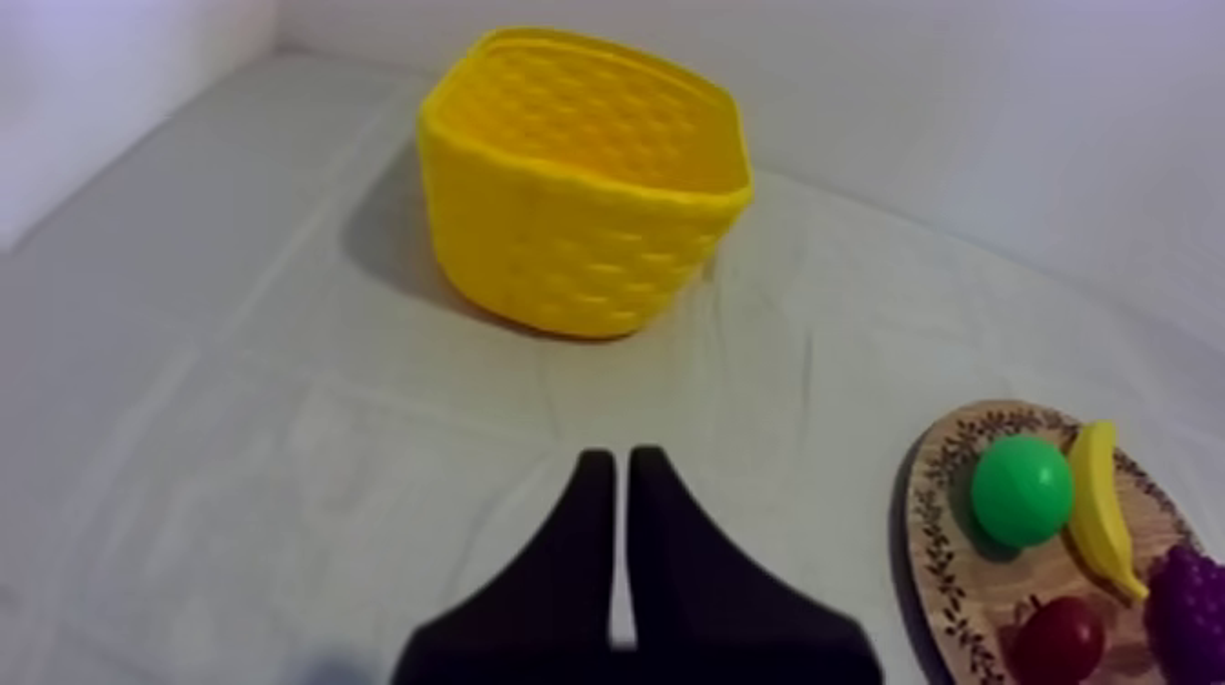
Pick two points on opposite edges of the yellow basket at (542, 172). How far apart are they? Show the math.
Actual size ≈ 17.7 cm
Edge pixels: (419, 134), (720, 234)
Size in pixels = √((720 - 419)² + (234 - 134)²) = 317 px
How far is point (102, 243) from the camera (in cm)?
41.8
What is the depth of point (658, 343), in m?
0.463
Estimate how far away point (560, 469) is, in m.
0.366
